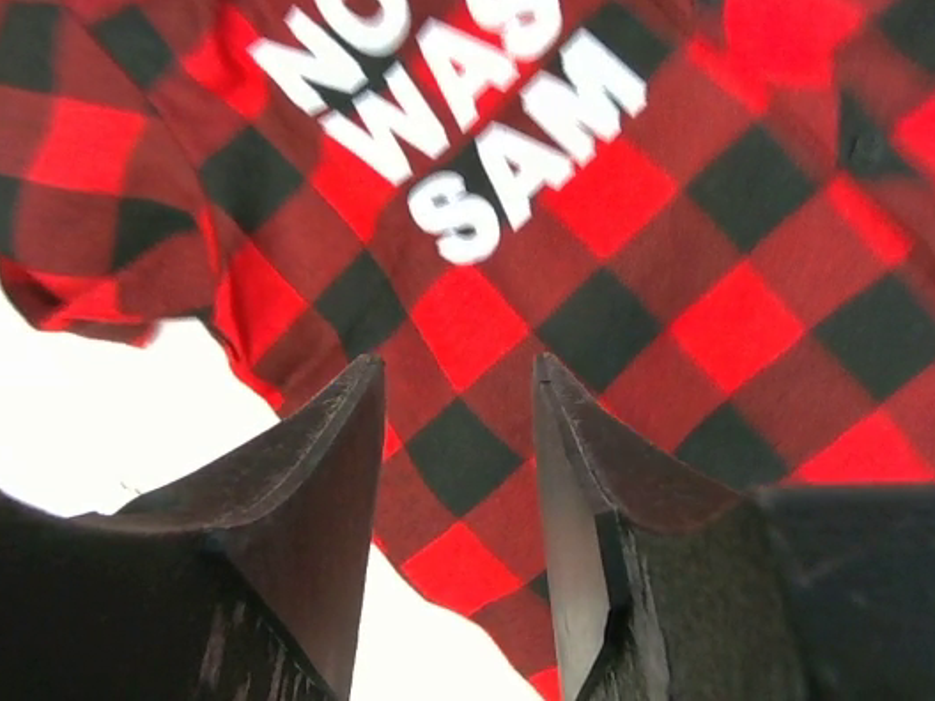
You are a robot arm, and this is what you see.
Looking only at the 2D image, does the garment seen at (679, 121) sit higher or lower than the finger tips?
In the 2D image, the garment seen at (679, 121) appears higher than the finger tips.
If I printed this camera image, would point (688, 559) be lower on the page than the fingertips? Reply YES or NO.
YES.
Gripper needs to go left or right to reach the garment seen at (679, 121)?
Pretty sure it's right.
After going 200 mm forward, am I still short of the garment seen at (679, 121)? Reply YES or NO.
NO
